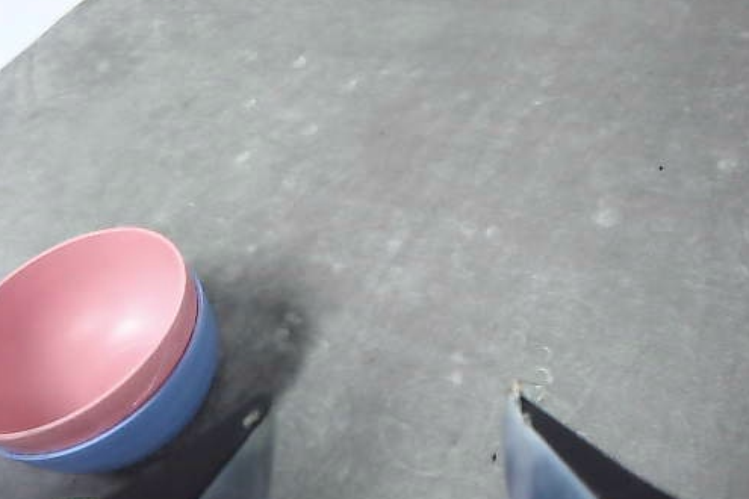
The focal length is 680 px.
Is the gripper going to be short of the red bowl at pixel (x=68, y=330) even after moving 40 cm in the direction it points? (yes/no) Answer: no
Is the gripper going to be short of the blue bowl at pixel (x=155, y=407) even after moving 30 cm in the direction it points? (yes/no) Answer: no
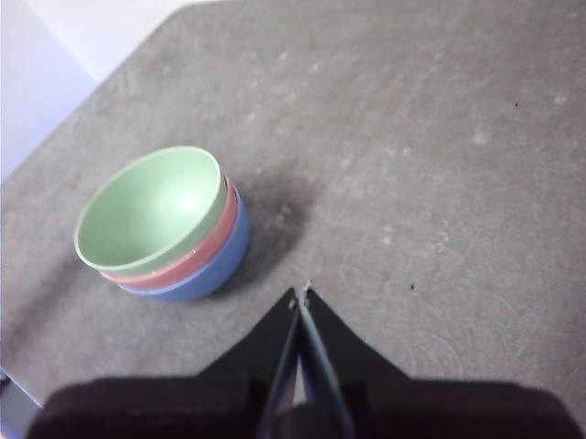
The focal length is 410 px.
Is the gripper going to be short of the blue bowl at pixel (x=225, y=260) even after moving 10 cm in the direction it points? (yes/no) Answer: yes
